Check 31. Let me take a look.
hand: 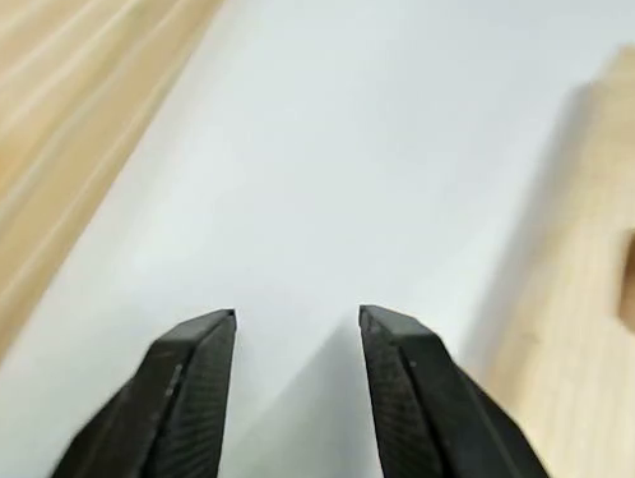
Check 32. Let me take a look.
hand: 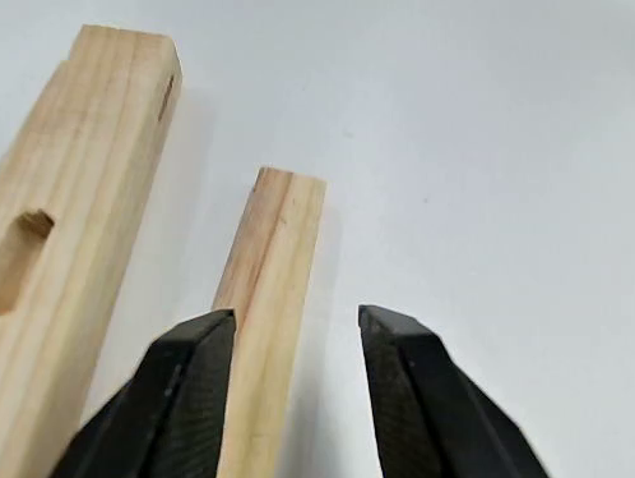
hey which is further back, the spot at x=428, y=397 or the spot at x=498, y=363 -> The spot at x=498, y=363
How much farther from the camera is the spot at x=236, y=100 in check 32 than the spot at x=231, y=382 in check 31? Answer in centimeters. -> 7.9 cm
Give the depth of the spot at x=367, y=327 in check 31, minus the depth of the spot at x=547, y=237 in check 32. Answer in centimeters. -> -7.9 cm
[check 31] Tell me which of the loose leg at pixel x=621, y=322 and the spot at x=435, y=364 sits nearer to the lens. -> The spot at x=435, y=364
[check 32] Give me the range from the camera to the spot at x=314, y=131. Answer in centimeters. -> 17.7 cm
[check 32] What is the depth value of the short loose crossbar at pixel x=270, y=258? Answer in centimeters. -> 12.6 cm
